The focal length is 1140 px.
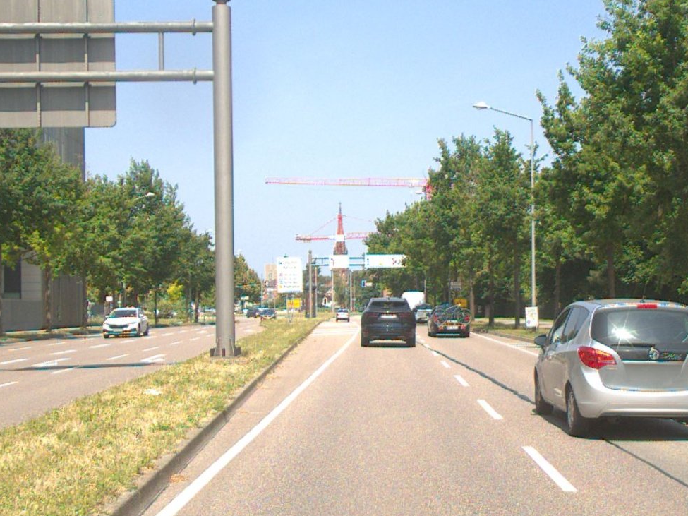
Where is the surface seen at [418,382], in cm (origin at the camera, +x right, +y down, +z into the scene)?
(142, 227, 2175)

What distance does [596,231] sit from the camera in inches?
1411

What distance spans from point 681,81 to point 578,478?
19119 millimetres

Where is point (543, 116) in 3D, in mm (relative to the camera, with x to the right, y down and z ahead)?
(6482, -4363, 37000)

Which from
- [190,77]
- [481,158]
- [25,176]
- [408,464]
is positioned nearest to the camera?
[408,464]

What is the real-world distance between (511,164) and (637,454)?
46.5m

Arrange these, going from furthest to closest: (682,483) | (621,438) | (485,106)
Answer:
(485,106) > (621,438) > (682,483)

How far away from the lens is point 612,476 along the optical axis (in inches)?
403

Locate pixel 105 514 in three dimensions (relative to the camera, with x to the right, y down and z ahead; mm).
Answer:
(-1530, 1568, 7328)

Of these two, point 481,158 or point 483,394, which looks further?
point 481,158

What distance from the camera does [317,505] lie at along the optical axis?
8.69m

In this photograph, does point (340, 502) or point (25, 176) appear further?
point (25, 176)

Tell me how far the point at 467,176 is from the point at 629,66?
3914 centimetres

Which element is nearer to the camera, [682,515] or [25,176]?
[682,515]

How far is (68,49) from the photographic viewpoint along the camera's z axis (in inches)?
989

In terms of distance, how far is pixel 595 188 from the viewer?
1423 inches

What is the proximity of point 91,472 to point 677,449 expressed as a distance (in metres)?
6.48

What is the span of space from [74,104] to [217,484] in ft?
55.4

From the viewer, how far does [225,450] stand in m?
11.8

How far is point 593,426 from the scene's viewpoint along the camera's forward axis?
12.6 m

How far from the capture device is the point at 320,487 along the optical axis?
374 inches

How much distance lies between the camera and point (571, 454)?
38.6ft

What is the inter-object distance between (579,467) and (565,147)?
88.5 ft
